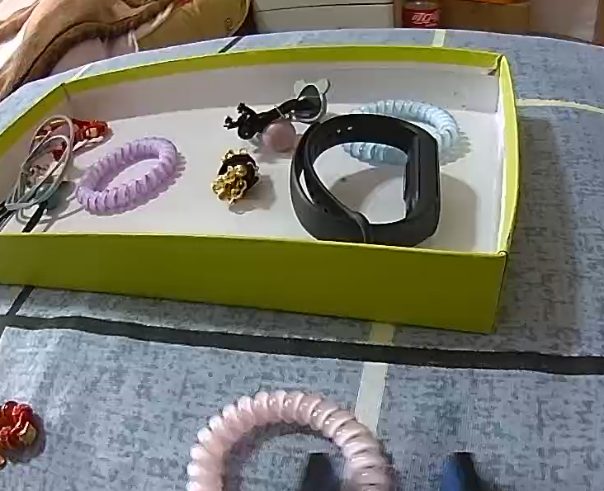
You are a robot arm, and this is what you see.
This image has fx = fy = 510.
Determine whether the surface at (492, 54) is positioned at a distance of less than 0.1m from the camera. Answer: no
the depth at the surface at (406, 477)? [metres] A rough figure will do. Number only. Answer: 0.11
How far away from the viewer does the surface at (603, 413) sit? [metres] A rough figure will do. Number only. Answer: 0.11
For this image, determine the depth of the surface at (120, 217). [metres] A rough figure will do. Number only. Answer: 0.22
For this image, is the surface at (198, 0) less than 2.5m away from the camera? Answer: yes
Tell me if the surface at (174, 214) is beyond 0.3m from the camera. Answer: no
